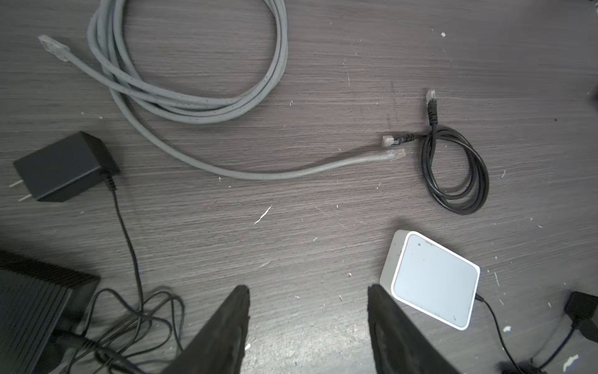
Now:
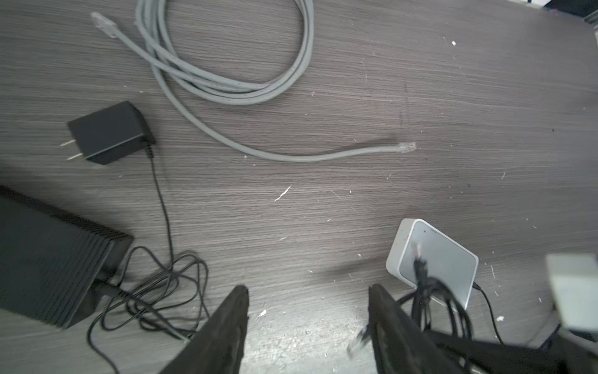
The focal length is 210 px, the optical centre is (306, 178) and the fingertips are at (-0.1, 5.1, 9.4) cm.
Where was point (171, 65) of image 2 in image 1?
[131, 87]
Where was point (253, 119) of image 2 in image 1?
[226, 136]
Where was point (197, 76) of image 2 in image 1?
[160, 96]
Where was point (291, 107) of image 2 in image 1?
[268, 119]
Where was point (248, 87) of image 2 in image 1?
[217, 103]
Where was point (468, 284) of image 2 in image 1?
[470, 297]
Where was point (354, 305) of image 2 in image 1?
[346, 329]
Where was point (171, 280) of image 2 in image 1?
[142, 322]
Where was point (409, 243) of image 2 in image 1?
[402, 259]
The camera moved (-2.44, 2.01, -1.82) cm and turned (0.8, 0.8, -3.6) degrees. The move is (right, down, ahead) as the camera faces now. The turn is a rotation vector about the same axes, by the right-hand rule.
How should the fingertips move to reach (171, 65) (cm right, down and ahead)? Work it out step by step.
In image 1: (131, 87)
Lens distortion: small
With the camera's turn undone = (131, 87) rotated by (-0.8, -0.8, 3.6) degrees = (133, 79)
Parallax in x = 133 - 171 = -38 px
Pixels from centre = 133 - 306 = -173 px
Depth = (focal length * move right - pixels from centre * move ahead) / parallax = (210 * (-2.44) - (-173) * (-1.82)) / (-38) = (-512.4 - 314.86) / (-38) = -827.26 / (-38) = 21.8 cm
Right of the camera ~ -14.1 cm
Down from the camera ~ -11.0 cm
From the fingertips = (right, down, depth) - fingertips = (-14.1, -11.0, 21.8) - (-0.1, 5.1, 9.4) = (-14.0, -16.1, 12.4) cm
Between the fingers? no
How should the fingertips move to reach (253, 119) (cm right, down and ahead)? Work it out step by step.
In image 1: (226, 136)
Lens distortion: small
With the camera's turn undone = (226, 136) rotated by (-0.8, -0.8, 3.6) degrees = (226, 134)
Parallax in x = 226 - 253 = -27 px
Pixels from centre = 226 - 306 = -80 px
Depth = (focal length * move right - pixels from centre * move ahead) / parallax = (210 * (-2.44) - (-80) * (-1.82)) / (-27) = (-512.4 - 145.6) / (-27) = -658 / (-27) = 24.4 cm
Right of the camera ~ -6.2 cm
Down from the camera ~ -6.5 cm
From the fingertips = (right, down, depth) - fingertips = (-6.2, -6.5, 24.4) - (-0.1, 5.1, 9.4) = (-6.1, -11.6, 15.0) cm
Between the fingers? no
